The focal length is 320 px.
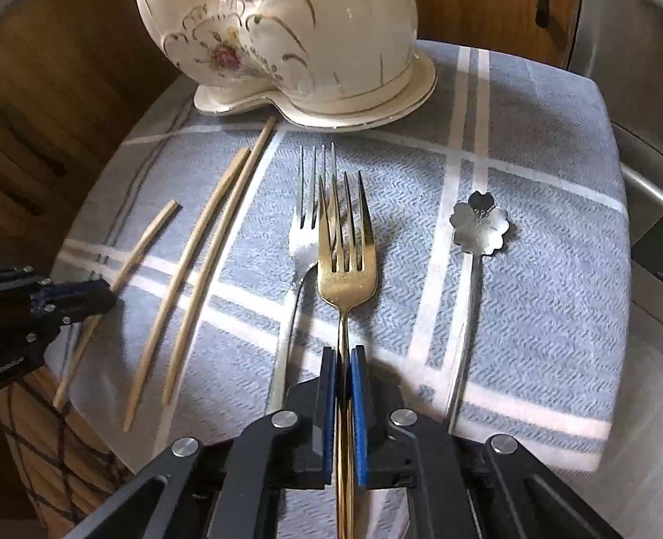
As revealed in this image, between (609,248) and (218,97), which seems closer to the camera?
(609,248)

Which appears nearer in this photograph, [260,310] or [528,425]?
[528,425]

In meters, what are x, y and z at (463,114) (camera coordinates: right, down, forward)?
(0.079, -0.094, 0.164)

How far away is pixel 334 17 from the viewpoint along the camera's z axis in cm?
10.0

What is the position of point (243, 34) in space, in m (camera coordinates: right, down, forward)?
(-0.043, -0.114, 0.119)

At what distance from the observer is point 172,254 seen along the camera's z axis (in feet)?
0.594

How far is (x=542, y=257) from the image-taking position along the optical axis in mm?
122

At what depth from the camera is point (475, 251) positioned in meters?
0.132

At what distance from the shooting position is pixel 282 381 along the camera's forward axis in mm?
133

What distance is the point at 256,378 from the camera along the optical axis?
13.7cm

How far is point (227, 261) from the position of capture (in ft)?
0.549

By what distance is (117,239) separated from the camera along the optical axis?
0.206 m

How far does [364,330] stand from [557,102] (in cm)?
19.6

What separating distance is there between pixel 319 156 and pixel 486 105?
110 mm

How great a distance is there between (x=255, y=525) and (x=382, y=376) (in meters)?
0.088

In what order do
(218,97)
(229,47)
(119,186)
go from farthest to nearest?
(119,186), (218,97), (229,47)

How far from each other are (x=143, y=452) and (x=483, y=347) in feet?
0.606

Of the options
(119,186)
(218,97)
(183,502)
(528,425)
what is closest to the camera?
(183,502)

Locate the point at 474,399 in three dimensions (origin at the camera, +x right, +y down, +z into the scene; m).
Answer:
(0.056, 0.051, 0.109)

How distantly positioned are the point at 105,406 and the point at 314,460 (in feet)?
0.566

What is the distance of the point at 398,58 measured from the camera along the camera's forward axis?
0.130m

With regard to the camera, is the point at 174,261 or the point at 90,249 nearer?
the point at 174,261

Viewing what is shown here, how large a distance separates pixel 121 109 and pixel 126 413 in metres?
0.397
